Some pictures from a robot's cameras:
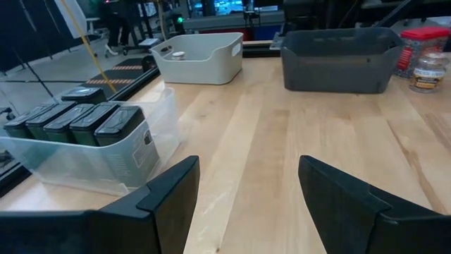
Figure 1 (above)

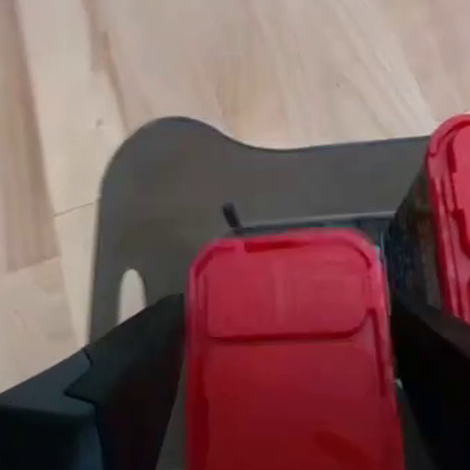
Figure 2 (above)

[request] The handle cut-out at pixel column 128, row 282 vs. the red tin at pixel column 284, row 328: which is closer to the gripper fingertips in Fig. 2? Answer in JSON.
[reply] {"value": "red tin"}
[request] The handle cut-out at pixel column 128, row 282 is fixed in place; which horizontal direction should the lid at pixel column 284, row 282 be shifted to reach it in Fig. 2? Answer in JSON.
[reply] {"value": "left"}
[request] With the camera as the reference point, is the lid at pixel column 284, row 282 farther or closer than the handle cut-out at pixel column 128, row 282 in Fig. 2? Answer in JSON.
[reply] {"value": "closer"}
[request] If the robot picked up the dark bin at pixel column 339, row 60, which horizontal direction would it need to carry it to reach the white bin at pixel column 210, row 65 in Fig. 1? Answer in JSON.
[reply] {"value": "left"}
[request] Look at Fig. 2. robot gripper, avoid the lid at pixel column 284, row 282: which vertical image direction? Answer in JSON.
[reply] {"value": "down"}
